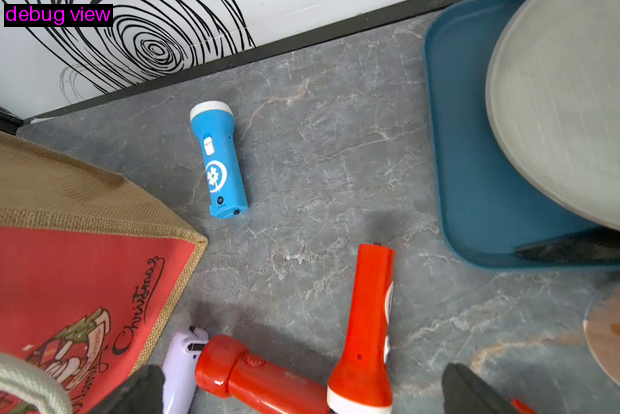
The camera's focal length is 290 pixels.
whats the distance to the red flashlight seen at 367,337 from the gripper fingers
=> 13.2 centimeters
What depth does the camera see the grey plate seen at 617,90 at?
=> 20.4 centimeters
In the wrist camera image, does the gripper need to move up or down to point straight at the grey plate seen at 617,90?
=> up
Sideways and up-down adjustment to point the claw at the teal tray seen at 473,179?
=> 13.5 centimeters to the right and 0.6 centimeters up
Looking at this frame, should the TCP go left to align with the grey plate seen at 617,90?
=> no
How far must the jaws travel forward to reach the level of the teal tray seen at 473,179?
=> 16.1 centimeters
